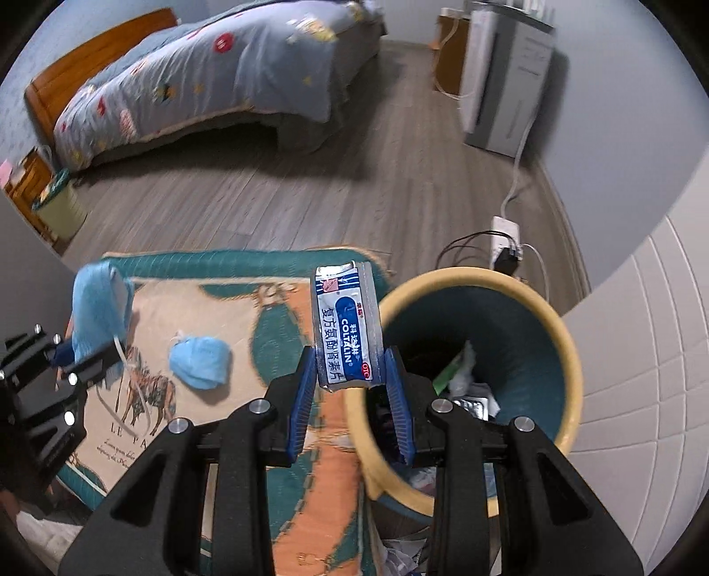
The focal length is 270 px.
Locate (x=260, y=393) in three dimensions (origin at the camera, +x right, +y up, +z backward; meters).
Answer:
(-0.089, -0.102, -0.247)

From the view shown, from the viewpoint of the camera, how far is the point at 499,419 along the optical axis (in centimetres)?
33.9

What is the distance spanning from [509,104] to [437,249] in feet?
2.162

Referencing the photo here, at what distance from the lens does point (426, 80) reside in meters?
1.317

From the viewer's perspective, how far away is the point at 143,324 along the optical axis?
0.293 m

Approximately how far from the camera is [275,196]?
73.5 cm

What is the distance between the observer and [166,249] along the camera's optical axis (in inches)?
26.00

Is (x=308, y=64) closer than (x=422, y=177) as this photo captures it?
Yes

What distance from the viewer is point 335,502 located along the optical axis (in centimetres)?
19.1

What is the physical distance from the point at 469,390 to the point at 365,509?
26.2cm

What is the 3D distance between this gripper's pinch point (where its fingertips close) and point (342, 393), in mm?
129

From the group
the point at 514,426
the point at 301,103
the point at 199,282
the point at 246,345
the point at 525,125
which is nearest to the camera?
the point at 514,426

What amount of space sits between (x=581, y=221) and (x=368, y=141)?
747 millimetres

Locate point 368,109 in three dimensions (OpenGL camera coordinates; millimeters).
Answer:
(80, 808, -1026)

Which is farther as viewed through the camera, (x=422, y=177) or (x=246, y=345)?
(x=422, y=177)

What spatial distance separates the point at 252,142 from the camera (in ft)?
2.962

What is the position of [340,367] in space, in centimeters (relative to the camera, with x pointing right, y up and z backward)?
(-0.5, -3.3, -11.5)

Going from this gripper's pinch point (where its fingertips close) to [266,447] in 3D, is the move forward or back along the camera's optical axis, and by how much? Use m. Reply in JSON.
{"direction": "back", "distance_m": 0.065}

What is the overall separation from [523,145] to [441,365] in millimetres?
909

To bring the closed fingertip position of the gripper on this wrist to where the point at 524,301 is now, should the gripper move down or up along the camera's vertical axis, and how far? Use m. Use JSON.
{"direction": "up", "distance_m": 0.024}

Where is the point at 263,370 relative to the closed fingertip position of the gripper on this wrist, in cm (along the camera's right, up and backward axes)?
(-9.0, -4.4, -12.9)

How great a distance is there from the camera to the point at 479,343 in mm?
370

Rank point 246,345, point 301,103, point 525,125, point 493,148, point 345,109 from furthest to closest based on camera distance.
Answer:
point 345,109, point 493,148, point 525,125, point 301,103, point 246,345

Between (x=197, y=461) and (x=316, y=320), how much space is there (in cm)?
7.8

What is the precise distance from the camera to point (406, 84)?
1236 mm

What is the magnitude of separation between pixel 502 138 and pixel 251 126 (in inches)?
40.67

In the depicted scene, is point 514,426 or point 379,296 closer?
point 514,426
